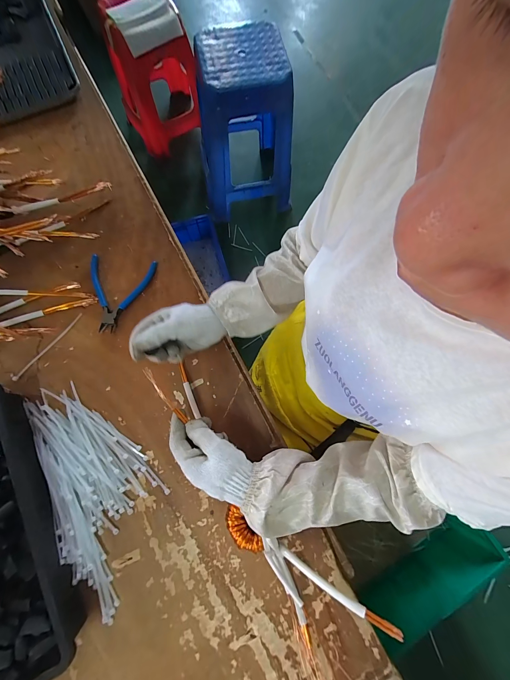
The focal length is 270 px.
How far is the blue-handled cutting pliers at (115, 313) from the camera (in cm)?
47.4
